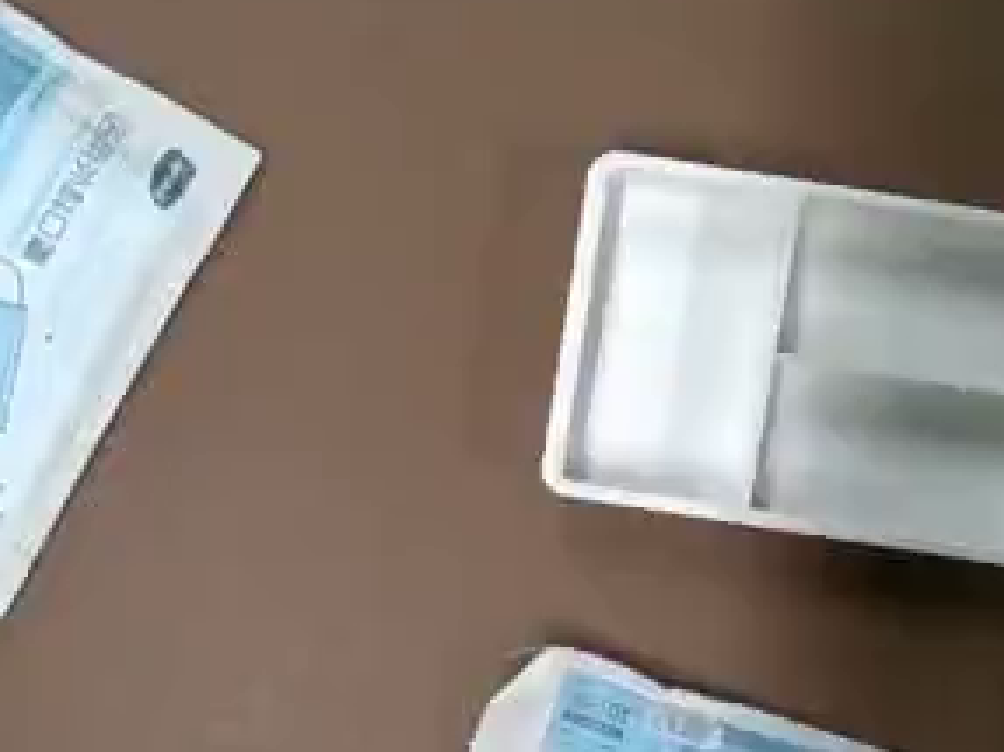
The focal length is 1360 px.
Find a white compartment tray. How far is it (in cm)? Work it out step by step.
Position in the image: (802, 355)
Edge pixels: (819, 532), (873, 194)
Size in pixels = sqrt((873 - 819)**2 + (532 - 194)**2) = 342 px
Physical size ~ 14.4 cm
Distance from the camera = focal length * physical size / size in pixels = 1360 * 14.4 / 342 = 57.3 cm
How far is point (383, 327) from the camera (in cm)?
60.2
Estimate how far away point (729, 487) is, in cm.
59.8
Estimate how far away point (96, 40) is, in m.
0.59
